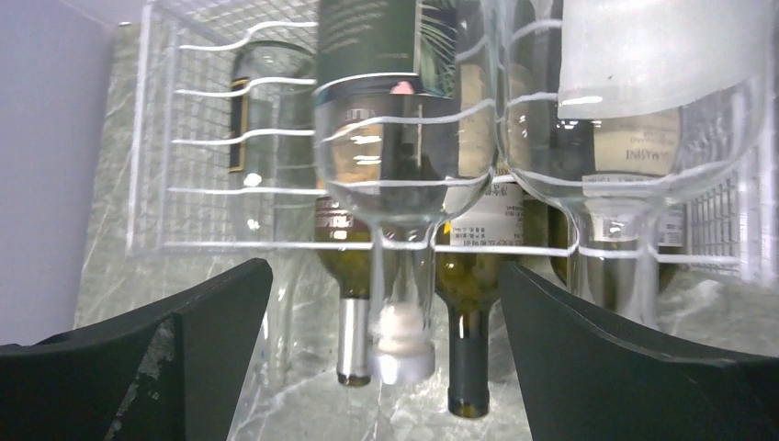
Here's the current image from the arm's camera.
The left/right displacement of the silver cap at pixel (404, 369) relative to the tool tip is 10 millimetres right.
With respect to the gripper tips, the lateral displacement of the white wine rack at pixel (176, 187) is 176 millimetres left.
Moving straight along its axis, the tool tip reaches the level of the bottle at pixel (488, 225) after 80 millimetres.
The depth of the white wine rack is 326 millimetres.
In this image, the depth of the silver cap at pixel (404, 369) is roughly 186 millimetres.
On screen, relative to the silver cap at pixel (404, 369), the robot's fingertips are higher.
